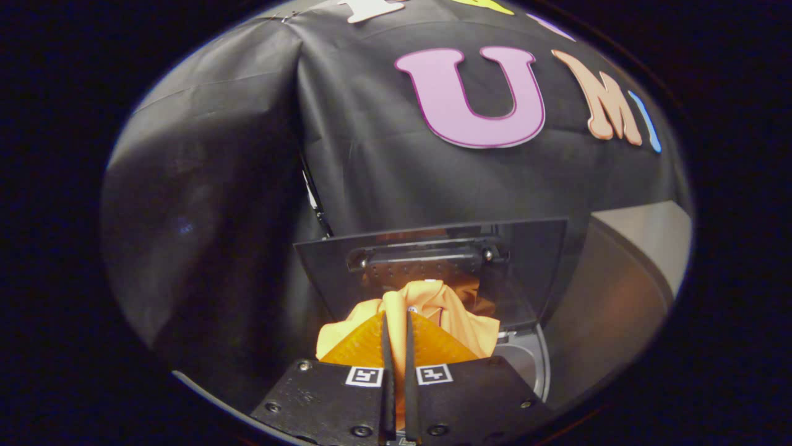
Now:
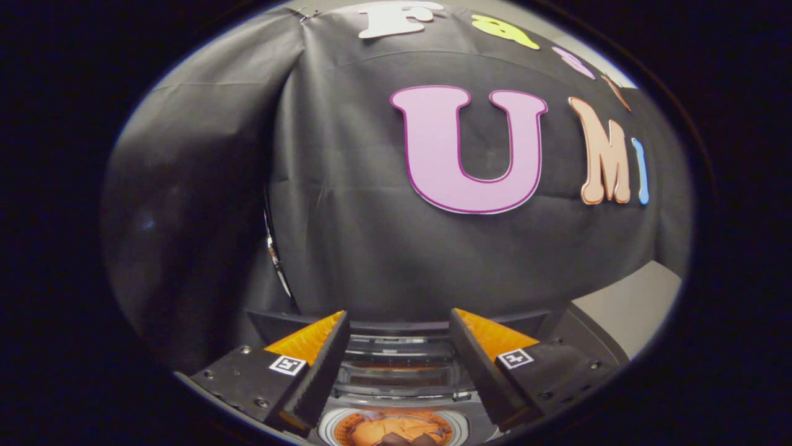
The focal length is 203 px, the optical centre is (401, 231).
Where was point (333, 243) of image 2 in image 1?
[369, 188]
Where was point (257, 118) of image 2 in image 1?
[282, 97]
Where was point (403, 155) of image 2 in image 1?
[417, 107]
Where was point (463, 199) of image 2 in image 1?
[479, 136]
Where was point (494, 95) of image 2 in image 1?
[483, 51]
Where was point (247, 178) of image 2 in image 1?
[284, 143]
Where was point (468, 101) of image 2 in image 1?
[462, 58]
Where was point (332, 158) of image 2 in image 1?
[356, 118]
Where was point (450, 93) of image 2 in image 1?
[445, 54]
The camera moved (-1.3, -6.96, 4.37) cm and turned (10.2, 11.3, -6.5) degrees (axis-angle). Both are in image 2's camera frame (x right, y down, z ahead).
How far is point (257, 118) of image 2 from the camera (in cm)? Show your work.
Same point in image 1: (282, 97)
Lens distortion: too large to triangulate
Estimated depth ≈ 21.2 cm
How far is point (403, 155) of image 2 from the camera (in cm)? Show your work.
Same point in image 1: (417, 107)
Lens distortion: too large to triangulate
Estimated depth ≈ 35.7 cm
